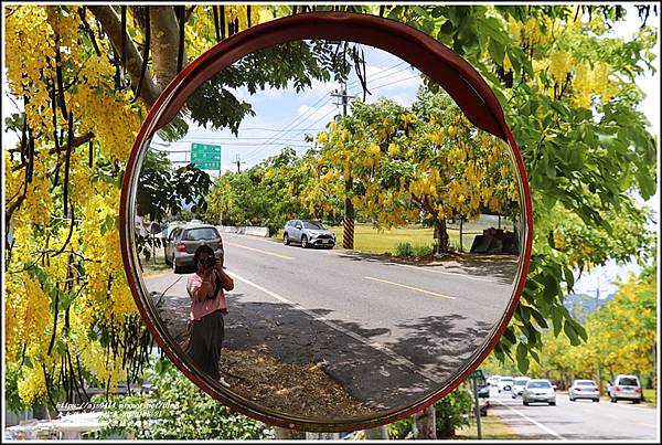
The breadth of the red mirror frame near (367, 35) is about 0.81 m.
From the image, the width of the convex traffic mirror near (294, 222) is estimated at 0.83 m.
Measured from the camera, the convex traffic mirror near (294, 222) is 2.22 m away.
